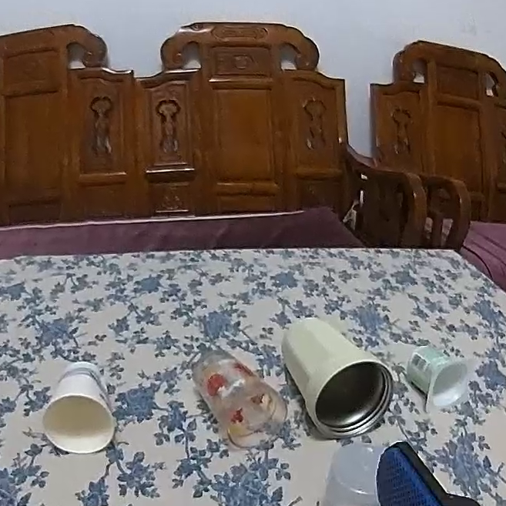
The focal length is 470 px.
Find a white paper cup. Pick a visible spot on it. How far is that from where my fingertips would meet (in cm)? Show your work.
Where the fingertips would meet: at (187, 440), depth ≈ 13.1 cm
White paper cup: at (80, 424), depth ≈ 44.5 cm
Forward = object depth - fingertip depth = 44.5 - 13.1 = 31.4 cm
Right of the fingertips ≈ -10.5 cm
Down from the fingertips ≈ 7.0 cm
Distance = sqrt(forward^2 + right^2 + down^2) = sqrt(31.4^2 + (-10.5)^2 + 7.0^2) = 33.8 cm
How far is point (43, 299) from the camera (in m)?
0.755
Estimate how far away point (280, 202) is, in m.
1.519
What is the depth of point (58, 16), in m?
1.340
